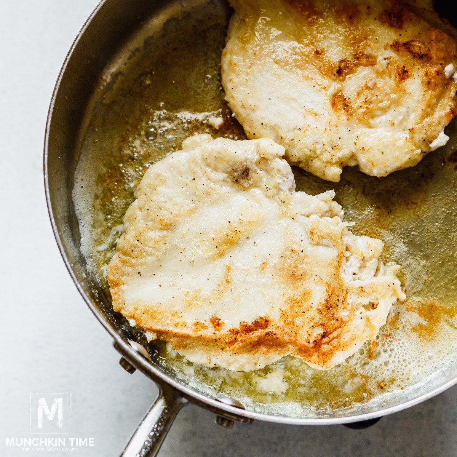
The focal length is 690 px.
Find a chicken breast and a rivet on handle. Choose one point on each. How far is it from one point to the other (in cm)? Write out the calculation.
Chicken breast: pixel (247, 262), depth ≈ 34.4 cm
Rivet on handle: pixel (138, 351), depth ≈ 35.0 cm
Gap across the image ≈ 7.2 cm
Depth gap = 35.0 − 34.4 = 0.6 cm
Distance = √(gap across the image² + depth gap²) = √(7.2² + 0.6²) = 7.2 cm
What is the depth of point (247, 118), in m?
0.360
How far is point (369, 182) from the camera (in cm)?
37.7
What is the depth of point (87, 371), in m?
0.383
